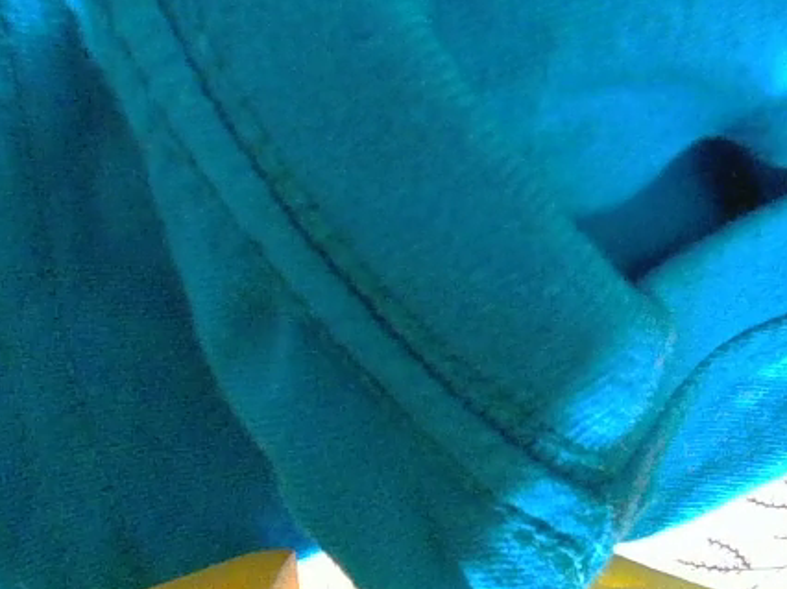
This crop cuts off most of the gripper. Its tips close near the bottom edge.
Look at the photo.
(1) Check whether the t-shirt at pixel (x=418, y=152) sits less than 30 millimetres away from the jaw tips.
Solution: No.
